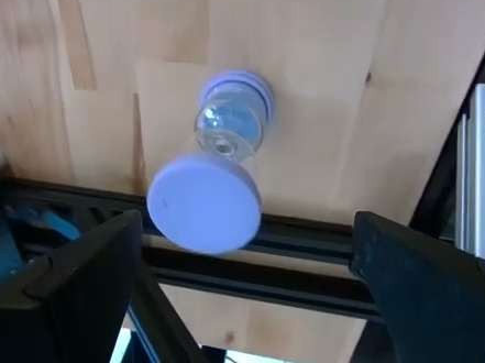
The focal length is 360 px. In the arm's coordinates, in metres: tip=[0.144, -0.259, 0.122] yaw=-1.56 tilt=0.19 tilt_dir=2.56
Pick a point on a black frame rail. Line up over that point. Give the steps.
Black frame rail: pixel (299, 284)
Where the gripper would land: (248, 194)
Gap right in the picture ≈ 0.042 m
Gap up in the picture ≈ -0.139 m
Picture right, in the arm's axes = (cos(yaw), sin(yaw)) = (cos(-1.56), sin(-1.56)) = (0.011, -1.000)
Picture up, in the arm's axes = (-sin(yaw), cos(yaw)) = (1.000, 0.011)
Move = gap right · picture right + gap up · picture up = 0.042 · (0.011, -1.000) + (-0.139) · (1.000, 0.011) = (-0.139, -0.044) m
Target = tip + move = (0.144, -0.259) + (-0.139, -0.044) = (0.005, -0.303) m
Length of the move = √((-0.139)² + (-0.044)²) = 0.146 m
Lined up to begin with (within 0.02 m)? 0.146 ≥ 0.02, so no
